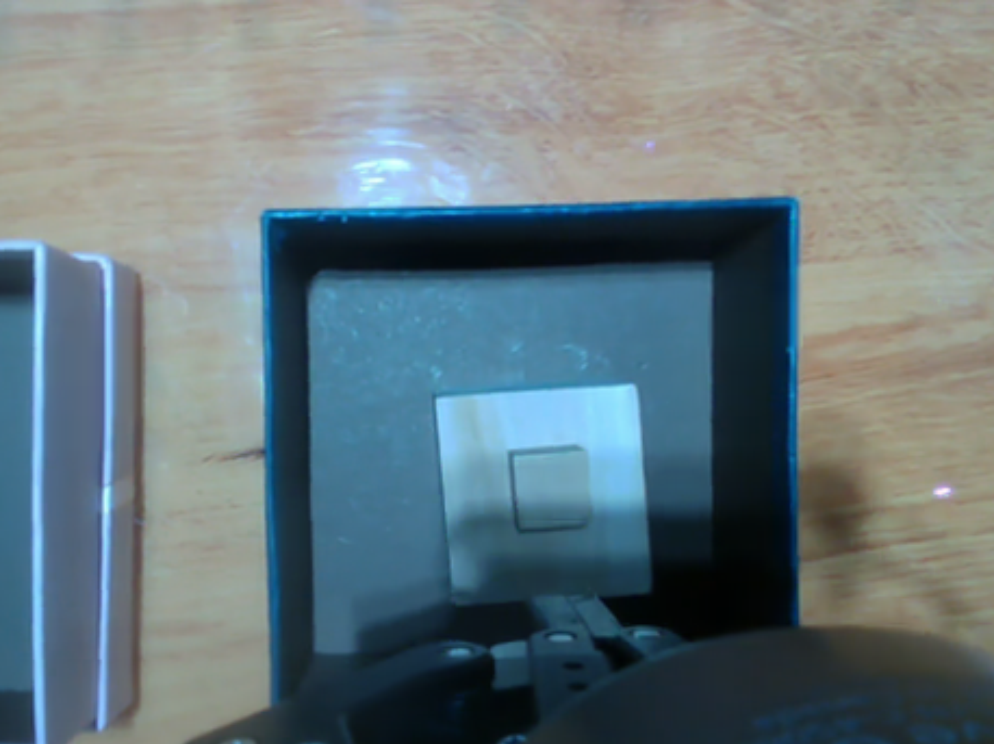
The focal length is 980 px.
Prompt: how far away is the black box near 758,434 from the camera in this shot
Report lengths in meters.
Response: Close to 0.296 m.

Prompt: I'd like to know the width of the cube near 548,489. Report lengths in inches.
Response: Probably around 0.8 in.

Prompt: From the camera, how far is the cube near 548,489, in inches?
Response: About 10.9 in.

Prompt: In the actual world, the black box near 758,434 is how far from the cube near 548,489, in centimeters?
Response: Looks like 7.1 cm.

